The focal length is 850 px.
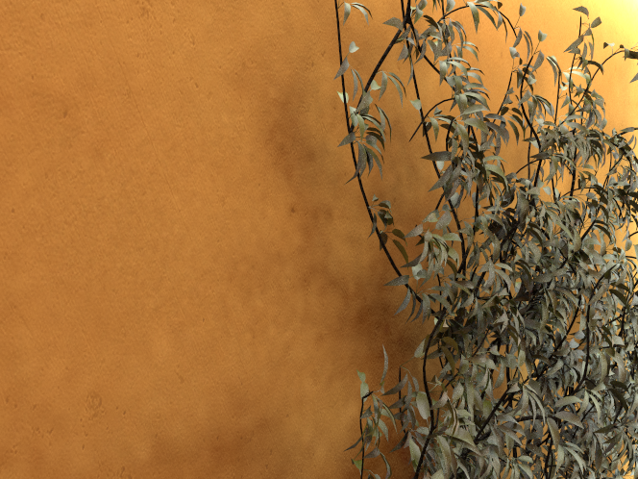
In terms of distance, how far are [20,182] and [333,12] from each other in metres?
0.97

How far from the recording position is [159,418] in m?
1.68

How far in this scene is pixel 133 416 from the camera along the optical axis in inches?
64.2

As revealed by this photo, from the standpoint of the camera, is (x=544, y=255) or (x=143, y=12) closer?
(x=143, y=12)

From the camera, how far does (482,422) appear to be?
2.20 m

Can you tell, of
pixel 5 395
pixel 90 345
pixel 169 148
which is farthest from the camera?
pixel 169 148

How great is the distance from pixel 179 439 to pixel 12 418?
38 cm

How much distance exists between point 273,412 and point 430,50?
1147mm

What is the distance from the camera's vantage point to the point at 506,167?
2820mm

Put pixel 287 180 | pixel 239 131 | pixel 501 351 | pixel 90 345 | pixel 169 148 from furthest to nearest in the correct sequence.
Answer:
1. pixel 501 351
2. pixel 287 180
3. pixel 239 131
4. pixel 169 148
5. pixel 90 345

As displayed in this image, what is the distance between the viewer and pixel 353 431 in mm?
2172

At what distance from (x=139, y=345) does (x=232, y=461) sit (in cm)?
37

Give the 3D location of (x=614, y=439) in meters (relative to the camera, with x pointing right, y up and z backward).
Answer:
(0.78, -0.53, -2.22)

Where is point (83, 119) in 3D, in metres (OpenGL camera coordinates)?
(-0.42, 0.21, -1.55)

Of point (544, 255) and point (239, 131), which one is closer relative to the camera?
point (239, 131)

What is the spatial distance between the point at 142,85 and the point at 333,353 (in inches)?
32.5

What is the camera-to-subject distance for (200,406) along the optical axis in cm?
176

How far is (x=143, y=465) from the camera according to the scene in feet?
5.41

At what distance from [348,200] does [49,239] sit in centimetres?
86

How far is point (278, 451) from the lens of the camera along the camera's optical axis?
1951 millimetres

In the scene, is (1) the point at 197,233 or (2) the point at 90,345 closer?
(2) the point at 90,345

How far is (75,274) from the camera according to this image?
154 centimetres

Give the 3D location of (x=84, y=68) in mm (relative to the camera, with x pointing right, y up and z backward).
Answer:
(-420, 304, -1554)
